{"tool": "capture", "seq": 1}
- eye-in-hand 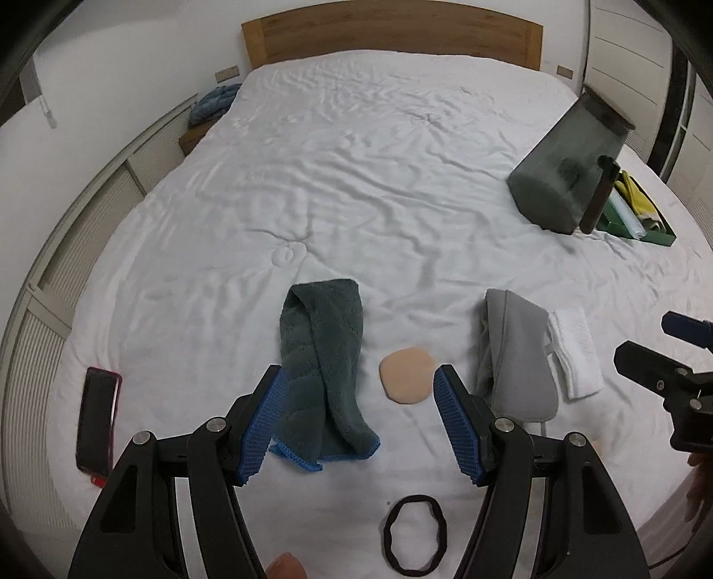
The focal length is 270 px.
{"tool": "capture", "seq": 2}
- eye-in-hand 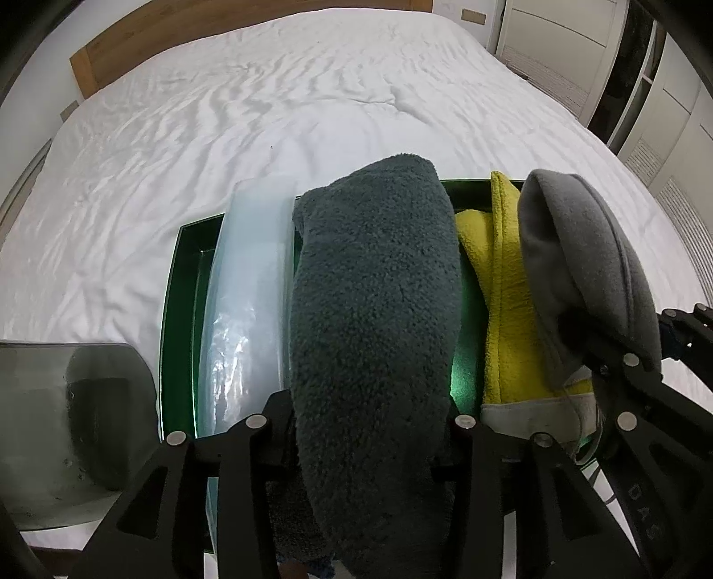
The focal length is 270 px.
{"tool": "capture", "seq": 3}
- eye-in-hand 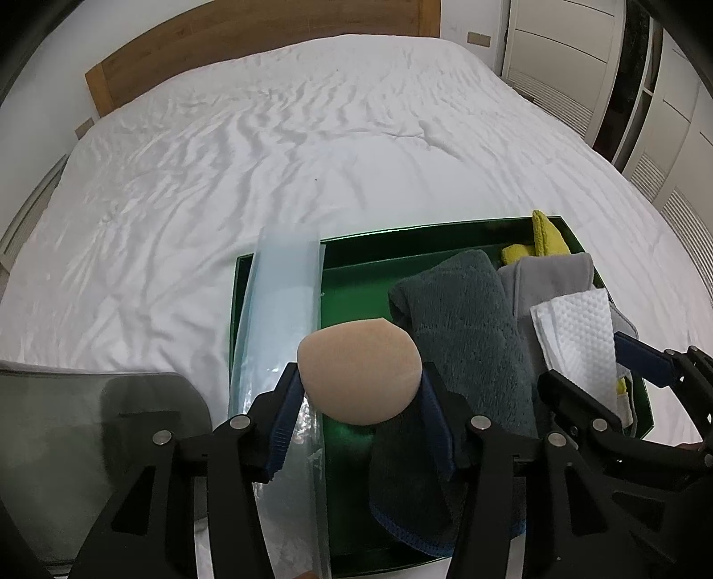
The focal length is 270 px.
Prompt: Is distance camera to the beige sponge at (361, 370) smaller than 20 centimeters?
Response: yes

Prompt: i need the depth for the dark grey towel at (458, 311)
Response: 12.5 centimeters

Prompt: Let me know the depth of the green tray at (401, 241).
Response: 18.7 centimeters

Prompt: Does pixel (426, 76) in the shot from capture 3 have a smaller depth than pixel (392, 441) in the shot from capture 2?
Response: no

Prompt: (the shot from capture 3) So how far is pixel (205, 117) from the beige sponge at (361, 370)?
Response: 62.8 centimeters

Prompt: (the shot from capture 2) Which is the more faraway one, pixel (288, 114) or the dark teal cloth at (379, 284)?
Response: pixel (288, 114)

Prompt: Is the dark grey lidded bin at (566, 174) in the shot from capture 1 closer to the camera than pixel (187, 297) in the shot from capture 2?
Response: no

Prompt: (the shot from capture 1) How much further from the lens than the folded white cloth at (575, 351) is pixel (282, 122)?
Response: 35.5 centimeters

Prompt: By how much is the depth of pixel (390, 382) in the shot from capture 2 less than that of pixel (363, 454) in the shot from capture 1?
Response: 10.7 centimeters

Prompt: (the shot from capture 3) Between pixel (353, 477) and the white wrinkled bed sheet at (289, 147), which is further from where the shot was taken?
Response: the white wrinkled bed sheet at (289, 147)

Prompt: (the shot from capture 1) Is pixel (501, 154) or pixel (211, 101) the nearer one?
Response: pixel (501, 154)

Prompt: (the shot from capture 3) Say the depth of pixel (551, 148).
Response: 32.4 centimeters

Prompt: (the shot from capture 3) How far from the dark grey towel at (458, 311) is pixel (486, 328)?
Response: 1.6 centimeters

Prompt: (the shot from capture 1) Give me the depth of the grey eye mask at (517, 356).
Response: 17.7 centimeters

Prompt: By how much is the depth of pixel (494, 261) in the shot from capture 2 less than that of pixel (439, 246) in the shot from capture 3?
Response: 5.9 centimeters

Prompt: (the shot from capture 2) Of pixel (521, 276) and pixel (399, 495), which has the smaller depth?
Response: pixel (399, 495)

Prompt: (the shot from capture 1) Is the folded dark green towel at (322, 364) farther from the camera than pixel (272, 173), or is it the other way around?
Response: pixel (272, 173)

